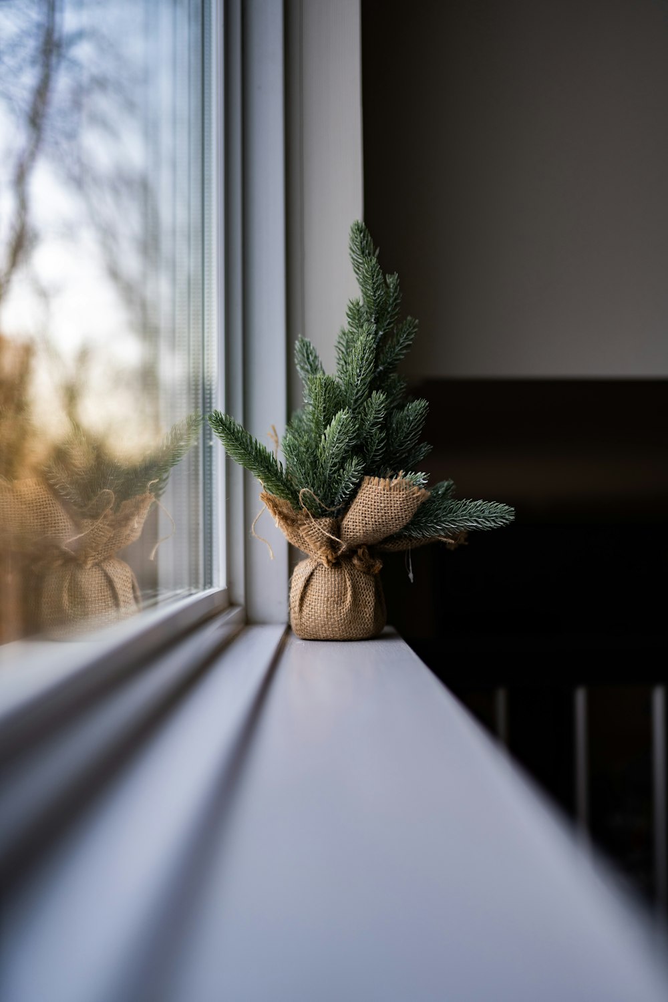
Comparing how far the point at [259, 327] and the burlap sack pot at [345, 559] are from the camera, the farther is the point at [259, 327].
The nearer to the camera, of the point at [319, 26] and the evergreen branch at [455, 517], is the evergreen branch at [455, 517].
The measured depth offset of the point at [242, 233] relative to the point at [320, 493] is 116 mm.
